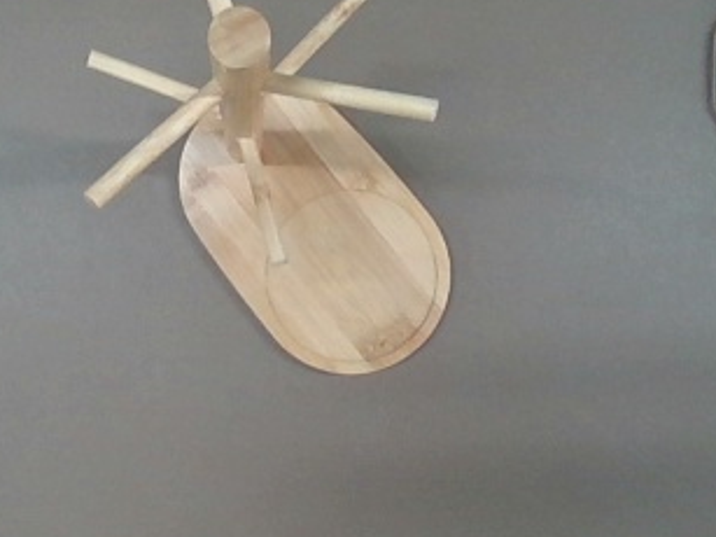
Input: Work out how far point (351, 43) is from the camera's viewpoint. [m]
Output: about 0.645 meters
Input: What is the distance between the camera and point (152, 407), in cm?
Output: about 62.2 centimeters
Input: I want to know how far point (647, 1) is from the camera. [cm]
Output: about 67.2 centimeters
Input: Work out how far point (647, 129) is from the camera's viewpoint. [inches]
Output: about 26.4 inches
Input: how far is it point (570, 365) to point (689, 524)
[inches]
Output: about 5.7 inches
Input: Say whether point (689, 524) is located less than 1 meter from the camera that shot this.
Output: yes
